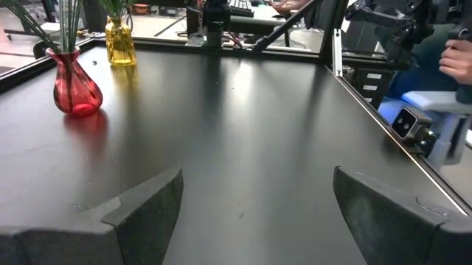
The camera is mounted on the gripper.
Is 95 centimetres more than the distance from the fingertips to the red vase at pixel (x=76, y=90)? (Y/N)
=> Y
